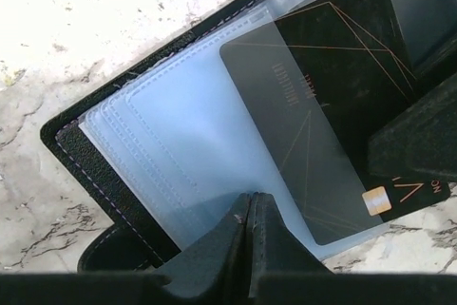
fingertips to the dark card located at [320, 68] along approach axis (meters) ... 0.03
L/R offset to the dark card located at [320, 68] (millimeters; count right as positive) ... +24
